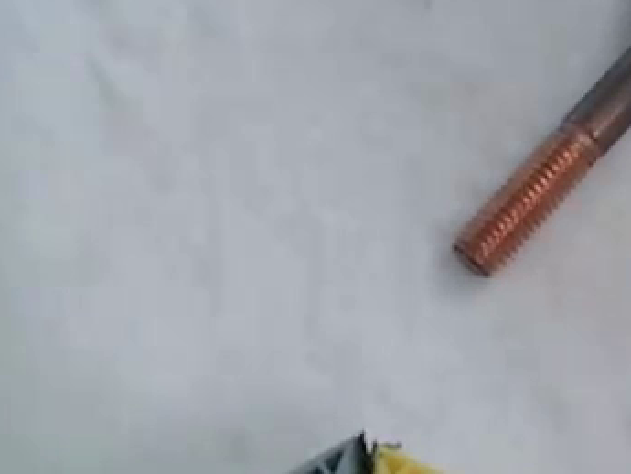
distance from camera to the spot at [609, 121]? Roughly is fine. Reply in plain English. The spot at [609, 121] has a depth from the camera of 14 cm.
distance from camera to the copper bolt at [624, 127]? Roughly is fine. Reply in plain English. The copper bolt at [624, 127] has a depth from the camera of 14 cm.
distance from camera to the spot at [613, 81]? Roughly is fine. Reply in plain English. The spot at [613, 81] has a depth from the camera of 14 cm.
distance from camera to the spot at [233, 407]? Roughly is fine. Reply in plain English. The spot at [233, 407] has a depth from the camera of 14 cm.
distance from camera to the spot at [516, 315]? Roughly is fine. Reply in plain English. The spot at [516, 315] has a depth from the camera of 14 cm.
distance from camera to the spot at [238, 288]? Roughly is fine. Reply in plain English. The spot at [238, 288] has a depth from the camera of 15 cm.
